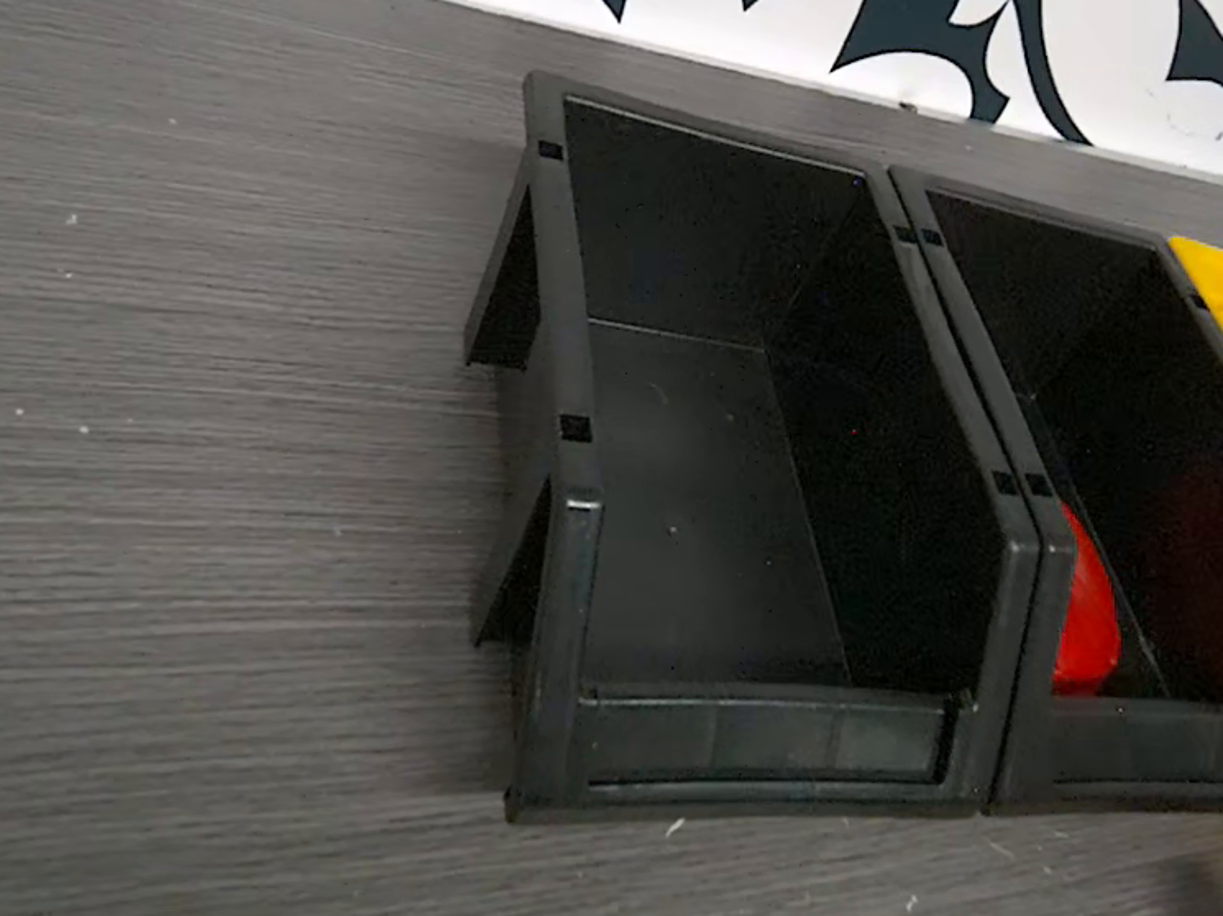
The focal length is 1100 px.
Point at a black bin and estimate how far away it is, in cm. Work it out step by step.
Location: (762, 562)
Opposite edges: (748, 135), (753, 805)
Span in pixels = √((753 - 748)² + (805 - 135)²) = 670 px
Physical span ≈ 19.0 cm
Depth = focal length × physical span / span in pixels = 1100 × 19.0 / 670 = 31.2 cm
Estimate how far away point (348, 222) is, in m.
0.376
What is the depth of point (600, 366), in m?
0.370
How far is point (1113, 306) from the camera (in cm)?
40.9
